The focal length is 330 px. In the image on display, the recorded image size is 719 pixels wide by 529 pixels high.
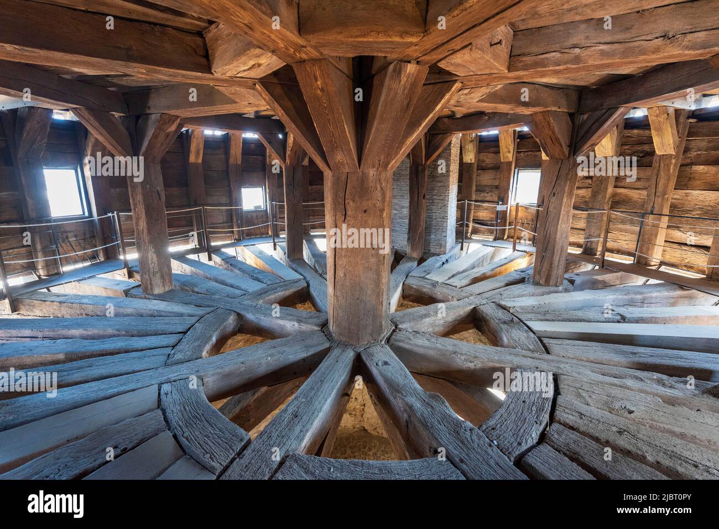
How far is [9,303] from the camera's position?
13.7 ft

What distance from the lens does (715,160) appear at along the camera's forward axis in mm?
6312

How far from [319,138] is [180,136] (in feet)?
25.8

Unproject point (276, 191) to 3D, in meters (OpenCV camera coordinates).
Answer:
(-2.54, -2.24, 10.27)

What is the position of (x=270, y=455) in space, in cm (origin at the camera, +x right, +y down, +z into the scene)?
(-49, 104, 181)

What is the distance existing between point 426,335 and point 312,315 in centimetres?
125

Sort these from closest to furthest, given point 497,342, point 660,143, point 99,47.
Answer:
1. point 99,47
2. point 497,342
3. point 660,143

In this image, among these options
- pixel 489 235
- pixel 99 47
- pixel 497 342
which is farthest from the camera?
pixel 489 235

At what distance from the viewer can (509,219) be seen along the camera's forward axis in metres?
9.80

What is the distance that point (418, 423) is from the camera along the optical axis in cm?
211

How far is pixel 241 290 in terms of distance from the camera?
15.5ft

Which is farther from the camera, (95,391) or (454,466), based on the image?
(95,391)

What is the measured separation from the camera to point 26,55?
211 cm

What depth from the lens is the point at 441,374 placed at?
301 cm

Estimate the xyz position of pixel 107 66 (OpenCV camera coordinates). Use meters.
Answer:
(-1.76, -1.39, 2.34)

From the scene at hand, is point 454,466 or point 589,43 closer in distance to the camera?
point 454,466

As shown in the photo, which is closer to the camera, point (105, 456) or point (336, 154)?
point (105, 456)

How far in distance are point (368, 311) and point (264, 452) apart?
1.48 meters

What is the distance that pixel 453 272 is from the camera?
213 inches

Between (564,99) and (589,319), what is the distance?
99.3 inches

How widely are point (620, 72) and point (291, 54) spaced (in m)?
3.19

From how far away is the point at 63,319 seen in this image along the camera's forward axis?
3455 millimetres

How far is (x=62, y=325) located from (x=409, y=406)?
11.3ft
